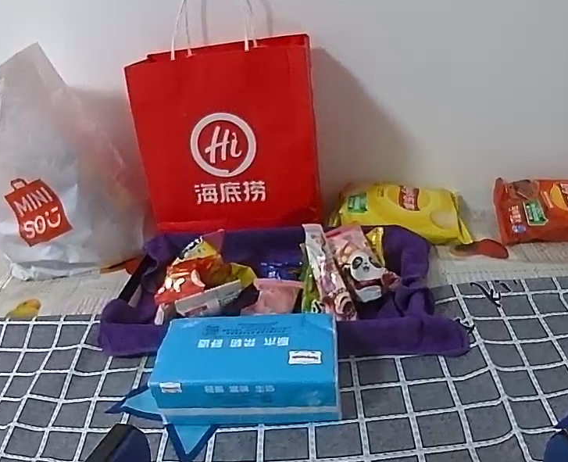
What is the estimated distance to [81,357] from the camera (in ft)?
1.590

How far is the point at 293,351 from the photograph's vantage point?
381 millimetres

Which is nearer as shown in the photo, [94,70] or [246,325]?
[246,325]

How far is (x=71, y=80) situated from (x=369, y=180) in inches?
19.14

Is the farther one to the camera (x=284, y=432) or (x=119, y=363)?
(x=119, y=363)

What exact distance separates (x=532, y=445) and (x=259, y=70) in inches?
18.89

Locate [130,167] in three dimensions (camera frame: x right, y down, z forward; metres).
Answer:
(-0.231, -0.098, 0.695)

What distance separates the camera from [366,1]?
1.938ft

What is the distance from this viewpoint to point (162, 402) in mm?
379

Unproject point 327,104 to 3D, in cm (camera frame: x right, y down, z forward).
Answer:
(5.9, -18.1, 66.7)

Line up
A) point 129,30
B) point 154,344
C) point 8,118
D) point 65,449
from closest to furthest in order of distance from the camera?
point 65,449 < point 154,344 < point 8,118 < point 129,30

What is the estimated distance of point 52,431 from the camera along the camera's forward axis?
1.287ft

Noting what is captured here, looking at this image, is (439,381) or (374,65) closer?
(439,381)

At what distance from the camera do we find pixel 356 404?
39.4 cm

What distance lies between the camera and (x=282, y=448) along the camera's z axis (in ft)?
1.181

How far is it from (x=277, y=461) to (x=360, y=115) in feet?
1.601

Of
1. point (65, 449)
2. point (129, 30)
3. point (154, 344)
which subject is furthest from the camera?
point (129, 30)

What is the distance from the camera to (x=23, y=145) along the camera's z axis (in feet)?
1.789

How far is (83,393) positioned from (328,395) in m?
0.256

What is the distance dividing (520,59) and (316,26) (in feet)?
0.965

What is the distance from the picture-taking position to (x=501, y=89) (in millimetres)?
629

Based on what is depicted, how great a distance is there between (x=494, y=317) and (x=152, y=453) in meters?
0.367

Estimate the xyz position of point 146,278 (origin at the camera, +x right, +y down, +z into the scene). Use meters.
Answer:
(-0.172, 0.056, 0.582)
